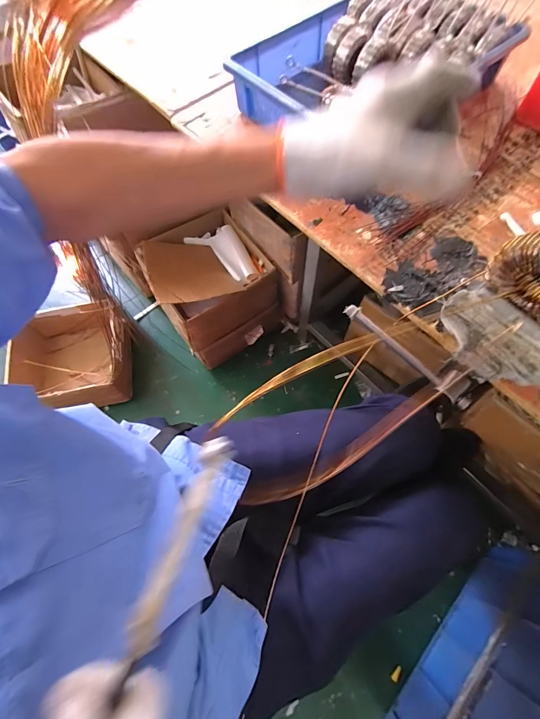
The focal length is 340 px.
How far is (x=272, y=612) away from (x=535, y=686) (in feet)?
1.81

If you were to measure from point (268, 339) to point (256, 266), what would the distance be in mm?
326

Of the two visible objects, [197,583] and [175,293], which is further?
[175,293]

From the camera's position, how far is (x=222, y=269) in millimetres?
1041

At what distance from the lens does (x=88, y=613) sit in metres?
0.27

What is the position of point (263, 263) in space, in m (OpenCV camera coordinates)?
(-0.022, -0.299, 1.045)

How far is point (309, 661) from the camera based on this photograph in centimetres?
39.1

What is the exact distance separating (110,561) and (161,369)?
0.91 meters

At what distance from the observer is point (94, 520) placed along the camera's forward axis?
0.994 ft

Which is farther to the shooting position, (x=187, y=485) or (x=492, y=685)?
(x=492, y=685)

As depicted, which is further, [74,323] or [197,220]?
[74,323]

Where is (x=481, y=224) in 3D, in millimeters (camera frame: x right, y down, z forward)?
(304, -195, 485)

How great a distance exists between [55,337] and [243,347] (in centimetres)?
70.4

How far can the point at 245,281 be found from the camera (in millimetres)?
1018

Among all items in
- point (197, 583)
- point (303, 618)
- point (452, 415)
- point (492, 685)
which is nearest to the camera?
point (197, 583)

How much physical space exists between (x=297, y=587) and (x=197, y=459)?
20.1 centimetres

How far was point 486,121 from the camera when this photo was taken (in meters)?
0.56

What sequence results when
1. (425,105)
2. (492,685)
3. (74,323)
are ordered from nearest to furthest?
(425,105), (492,685), (74,323)

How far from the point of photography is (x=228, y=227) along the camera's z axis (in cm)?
109.1

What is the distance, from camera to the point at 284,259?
899 millimetres

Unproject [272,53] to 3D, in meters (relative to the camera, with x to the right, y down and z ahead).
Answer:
(0.004, -0.519, 0.561)

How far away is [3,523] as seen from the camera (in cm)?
23.7

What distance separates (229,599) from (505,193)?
2.186ft
